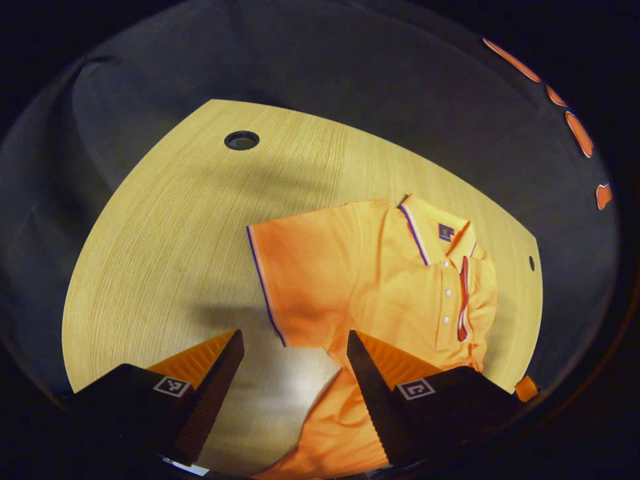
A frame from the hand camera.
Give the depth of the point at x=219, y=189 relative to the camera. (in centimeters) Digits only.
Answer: 23.5
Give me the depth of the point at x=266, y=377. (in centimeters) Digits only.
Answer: 17.0
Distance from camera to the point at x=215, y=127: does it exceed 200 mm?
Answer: yes
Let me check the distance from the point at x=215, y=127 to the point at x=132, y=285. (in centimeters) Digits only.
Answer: 30.0
